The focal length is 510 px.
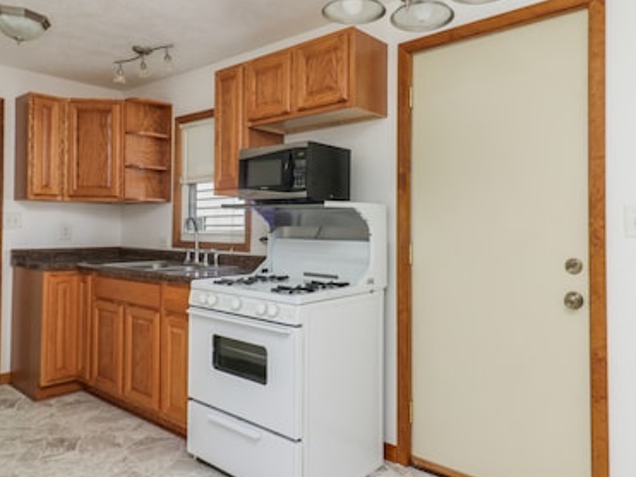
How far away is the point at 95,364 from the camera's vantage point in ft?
11.7

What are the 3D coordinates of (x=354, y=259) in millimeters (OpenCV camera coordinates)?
(191, 113, 2717)

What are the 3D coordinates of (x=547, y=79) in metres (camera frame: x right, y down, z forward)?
(0.98, -0.67, 2.18)

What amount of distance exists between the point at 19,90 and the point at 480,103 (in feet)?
11.5

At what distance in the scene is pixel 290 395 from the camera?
2.19 meters

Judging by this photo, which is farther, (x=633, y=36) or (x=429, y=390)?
(x=429, y=390)

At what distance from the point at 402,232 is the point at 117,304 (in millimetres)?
1958

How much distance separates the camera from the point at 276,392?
2243 mm

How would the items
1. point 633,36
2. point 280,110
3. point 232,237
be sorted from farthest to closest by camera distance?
point 232,237, point 280,110, point 633,36

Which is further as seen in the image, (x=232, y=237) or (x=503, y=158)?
(x=232, y=237)

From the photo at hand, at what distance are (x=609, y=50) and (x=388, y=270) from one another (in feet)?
4.51

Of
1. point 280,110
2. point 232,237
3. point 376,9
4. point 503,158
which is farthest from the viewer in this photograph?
point 232,237

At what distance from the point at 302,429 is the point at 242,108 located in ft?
6.01

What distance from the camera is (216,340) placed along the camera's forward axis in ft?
8.32

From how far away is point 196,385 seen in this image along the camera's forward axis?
8.63 feet

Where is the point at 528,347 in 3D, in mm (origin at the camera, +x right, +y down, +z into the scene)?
(924, 476, 2251)

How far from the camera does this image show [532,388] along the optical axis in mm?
2241

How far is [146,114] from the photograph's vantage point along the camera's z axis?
4.05 m

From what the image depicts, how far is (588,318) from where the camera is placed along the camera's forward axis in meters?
2.08

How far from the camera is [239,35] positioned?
126 inches

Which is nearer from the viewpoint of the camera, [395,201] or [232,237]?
[395,201]

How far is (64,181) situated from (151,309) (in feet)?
4.93

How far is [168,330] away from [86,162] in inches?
69.2
